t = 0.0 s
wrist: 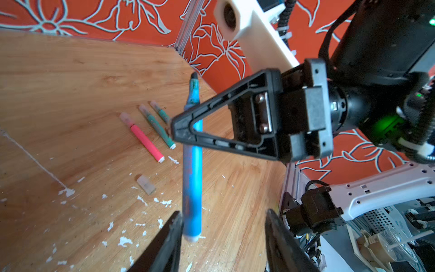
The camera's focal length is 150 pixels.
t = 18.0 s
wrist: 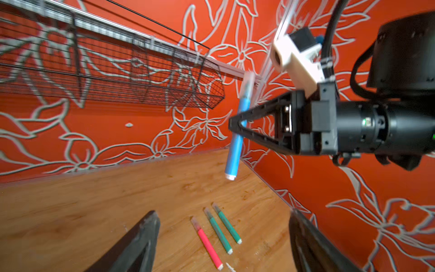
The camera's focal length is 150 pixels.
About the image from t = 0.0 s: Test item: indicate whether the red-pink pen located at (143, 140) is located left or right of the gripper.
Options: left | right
left
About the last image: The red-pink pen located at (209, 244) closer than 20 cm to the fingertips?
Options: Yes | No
No
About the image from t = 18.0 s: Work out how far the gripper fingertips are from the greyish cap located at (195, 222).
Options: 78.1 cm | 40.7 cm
40.7 cm
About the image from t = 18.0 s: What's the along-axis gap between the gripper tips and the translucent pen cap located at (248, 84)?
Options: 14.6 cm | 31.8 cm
14.6 cm
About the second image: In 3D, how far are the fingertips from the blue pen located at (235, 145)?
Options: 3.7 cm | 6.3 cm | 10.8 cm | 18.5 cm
10.8 cm
